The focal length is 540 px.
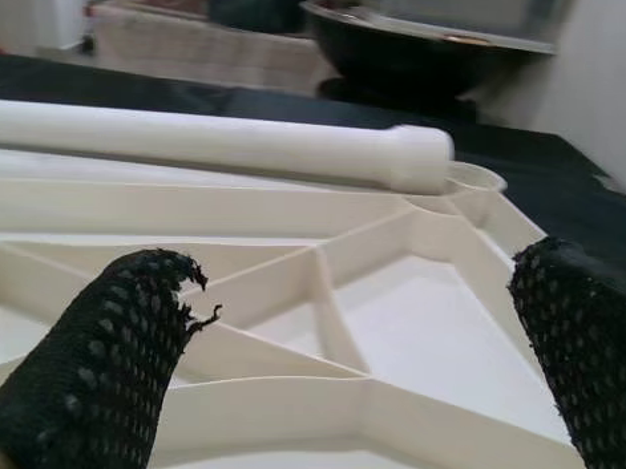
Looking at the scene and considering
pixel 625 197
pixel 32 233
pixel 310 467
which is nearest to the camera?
pixel 310 467

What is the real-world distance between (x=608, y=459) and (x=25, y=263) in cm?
25.0

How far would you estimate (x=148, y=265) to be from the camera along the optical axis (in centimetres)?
8.3

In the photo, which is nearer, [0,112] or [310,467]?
[310,467]

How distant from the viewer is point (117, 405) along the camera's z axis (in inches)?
2.68

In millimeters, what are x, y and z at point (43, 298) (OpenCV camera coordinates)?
(-126, 30, 248)

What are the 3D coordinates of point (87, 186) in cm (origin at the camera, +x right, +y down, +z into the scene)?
(-13.9, -2.9, 32.9)

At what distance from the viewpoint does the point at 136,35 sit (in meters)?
1.098

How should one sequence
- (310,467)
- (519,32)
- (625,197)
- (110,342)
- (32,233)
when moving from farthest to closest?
(519,32) > (625,197) > (32,233) > (310,467) > (110,342)

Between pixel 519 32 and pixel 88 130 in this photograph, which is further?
pixel 519 32

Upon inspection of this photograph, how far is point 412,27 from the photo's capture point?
76.1 cm

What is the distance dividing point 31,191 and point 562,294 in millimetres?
318

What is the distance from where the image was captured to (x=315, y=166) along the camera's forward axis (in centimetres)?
38.2

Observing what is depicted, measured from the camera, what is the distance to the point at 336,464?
19.7cm

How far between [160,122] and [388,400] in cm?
25.5

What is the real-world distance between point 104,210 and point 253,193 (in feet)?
0.306

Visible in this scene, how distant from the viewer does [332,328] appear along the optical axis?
0.264 metres

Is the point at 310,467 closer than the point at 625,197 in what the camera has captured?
Yes

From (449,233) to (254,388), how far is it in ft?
0.683

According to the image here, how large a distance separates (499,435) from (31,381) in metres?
0.177

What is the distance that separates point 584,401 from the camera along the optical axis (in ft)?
0.252

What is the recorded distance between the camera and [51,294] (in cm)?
24.7

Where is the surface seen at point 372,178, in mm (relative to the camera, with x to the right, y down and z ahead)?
(42, -40, 385)
